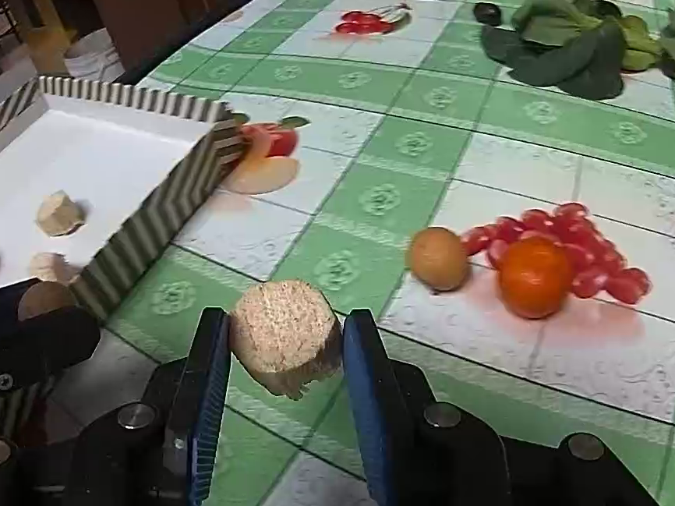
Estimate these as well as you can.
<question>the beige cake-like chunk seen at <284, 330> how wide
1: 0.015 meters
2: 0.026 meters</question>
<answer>2</answer>
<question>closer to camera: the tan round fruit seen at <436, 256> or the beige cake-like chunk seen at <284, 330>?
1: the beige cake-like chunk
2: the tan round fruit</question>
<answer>1</answer>
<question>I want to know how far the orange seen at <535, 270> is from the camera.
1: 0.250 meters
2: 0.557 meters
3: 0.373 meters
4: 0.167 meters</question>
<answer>4</answer>
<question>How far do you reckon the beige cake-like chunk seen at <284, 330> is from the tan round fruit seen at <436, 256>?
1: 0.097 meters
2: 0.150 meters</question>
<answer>1</answer>
